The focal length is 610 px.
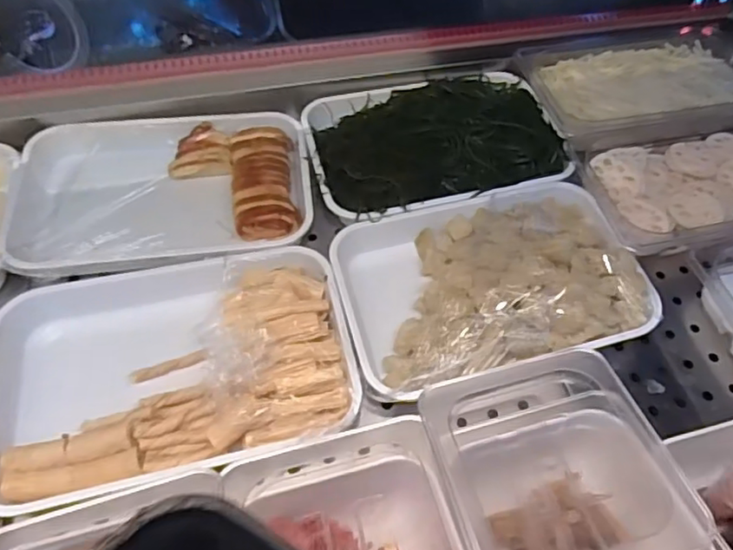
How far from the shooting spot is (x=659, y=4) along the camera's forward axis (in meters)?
0.900

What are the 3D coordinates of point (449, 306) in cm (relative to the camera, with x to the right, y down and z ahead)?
(7.6, 2.8, 54.3)

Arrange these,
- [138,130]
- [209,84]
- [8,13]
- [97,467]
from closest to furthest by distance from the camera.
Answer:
1. [97,467]
2. [138,130]
3. [209,84]
4. [8,13]

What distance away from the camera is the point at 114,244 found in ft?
2.028

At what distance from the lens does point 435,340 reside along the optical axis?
53.2cm

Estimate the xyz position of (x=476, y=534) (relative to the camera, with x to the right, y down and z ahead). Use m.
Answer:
(0.071, 0.165, 0.388)

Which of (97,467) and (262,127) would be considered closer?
(97,467)

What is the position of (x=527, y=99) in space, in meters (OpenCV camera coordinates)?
(0.203, -0.220, 0.736)

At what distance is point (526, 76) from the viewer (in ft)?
2.478

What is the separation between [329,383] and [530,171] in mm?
341

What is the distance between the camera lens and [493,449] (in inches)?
17.80

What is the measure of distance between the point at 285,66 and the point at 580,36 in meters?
0.487

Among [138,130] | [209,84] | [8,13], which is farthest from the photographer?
[8,13]

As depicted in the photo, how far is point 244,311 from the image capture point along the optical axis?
58.6 cm

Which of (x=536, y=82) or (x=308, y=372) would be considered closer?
(x=308, y=372)

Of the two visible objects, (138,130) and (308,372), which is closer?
(308,372)

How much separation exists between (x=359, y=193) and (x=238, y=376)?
0.221m

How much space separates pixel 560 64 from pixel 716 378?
438mm

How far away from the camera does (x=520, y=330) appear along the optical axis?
52.9 centimetres

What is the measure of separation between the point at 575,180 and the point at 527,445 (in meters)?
0.334

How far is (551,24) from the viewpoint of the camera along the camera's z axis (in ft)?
3.135

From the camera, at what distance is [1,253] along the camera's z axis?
1.998ft

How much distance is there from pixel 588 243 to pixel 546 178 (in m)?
0.101
